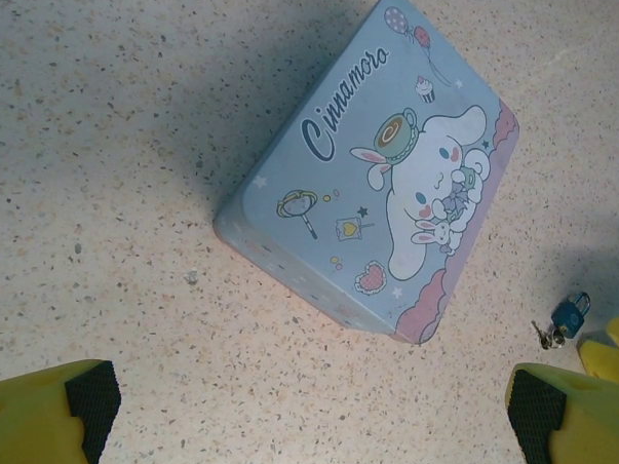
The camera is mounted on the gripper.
- Using depth, how far is point column 55, row 101 from the pale blue Cinnamoroll tin at column 386, row 175? Roughly is fine. Don't use digits.
- nineteen centimetres
- nearer the camera? the pale blue Cinnamoroll tin at column 386, row 175 or point column 575, row 353
- the pale blue Cinnamoroll tin at column 386, row 175
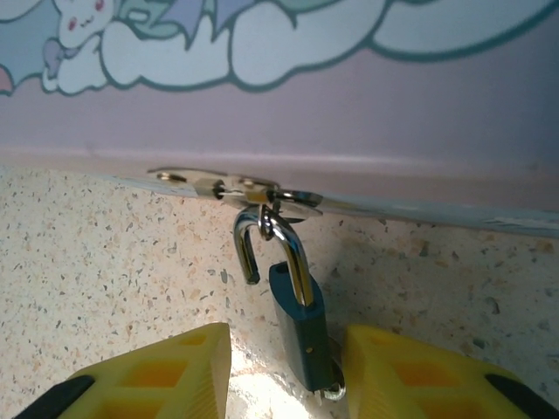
- Using depth, how far is point column 103, row 326 from the padlock at column 301, row 327? Roughly is fine. Don't use digits.
- eleven centimetres
- nearer the camera? the padlock at column 301, row 327 or point column 341, row 248
- the padlock at column 301, row 327
